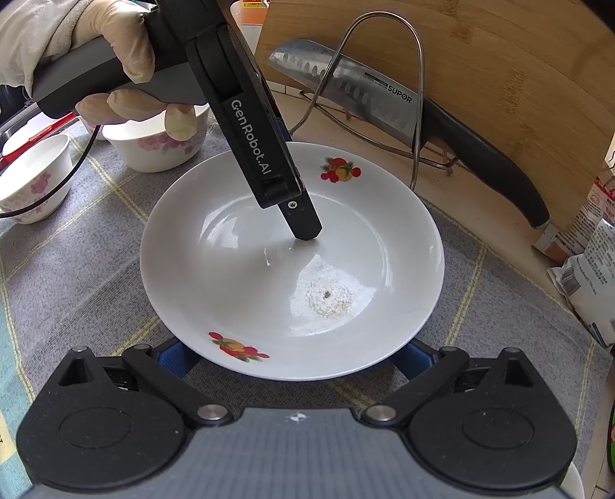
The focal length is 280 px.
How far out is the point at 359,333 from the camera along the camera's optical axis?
0.133 metres

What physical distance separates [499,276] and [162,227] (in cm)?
24.1

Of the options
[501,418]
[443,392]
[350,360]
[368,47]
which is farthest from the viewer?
[368,47]

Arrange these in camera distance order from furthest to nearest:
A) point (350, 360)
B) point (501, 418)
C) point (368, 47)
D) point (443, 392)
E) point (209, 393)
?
point (368, 47) > point (209, 393) > point (350, 360) > point (443, 392) > point (501, 418)

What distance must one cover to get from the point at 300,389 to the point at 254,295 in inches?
2.19

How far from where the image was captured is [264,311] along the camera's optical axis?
0.481ft

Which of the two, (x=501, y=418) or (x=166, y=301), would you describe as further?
(x=166, y=301)

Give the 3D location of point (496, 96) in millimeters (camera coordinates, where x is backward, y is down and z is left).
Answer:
(-151, -129, -151)

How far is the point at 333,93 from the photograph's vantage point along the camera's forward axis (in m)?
0.228

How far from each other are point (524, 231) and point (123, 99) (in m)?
0.349

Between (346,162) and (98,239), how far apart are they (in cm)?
20.3

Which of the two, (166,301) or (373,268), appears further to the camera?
(373,268)

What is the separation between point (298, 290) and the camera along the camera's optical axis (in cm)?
15.5

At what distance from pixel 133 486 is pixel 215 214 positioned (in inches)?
6.31

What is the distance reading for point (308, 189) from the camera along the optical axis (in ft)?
0.691

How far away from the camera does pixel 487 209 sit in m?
0.235

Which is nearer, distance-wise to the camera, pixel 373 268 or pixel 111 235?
pixel 373 268

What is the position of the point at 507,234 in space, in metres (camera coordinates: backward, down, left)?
(-0.218, -0.029, -0.197)

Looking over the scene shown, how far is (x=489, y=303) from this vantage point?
173 millimetres

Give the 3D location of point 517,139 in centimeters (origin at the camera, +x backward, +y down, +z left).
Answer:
(-15.5, -9.6, -16.7)

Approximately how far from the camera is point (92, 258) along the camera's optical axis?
0.181m

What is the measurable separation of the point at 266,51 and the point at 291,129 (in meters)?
0.099

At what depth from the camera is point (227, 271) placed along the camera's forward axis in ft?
0.519
